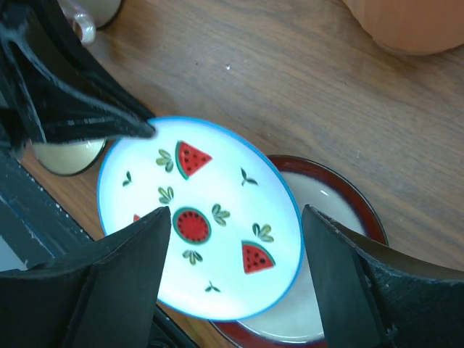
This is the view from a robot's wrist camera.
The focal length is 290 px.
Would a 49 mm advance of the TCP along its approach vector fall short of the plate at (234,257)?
No.
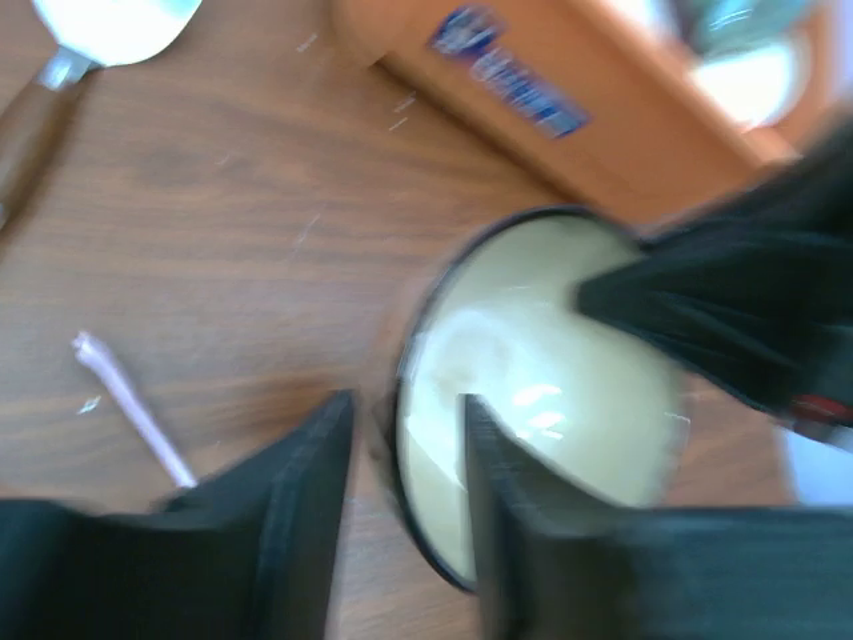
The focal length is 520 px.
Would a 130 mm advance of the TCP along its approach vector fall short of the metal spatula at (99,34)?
Yes.
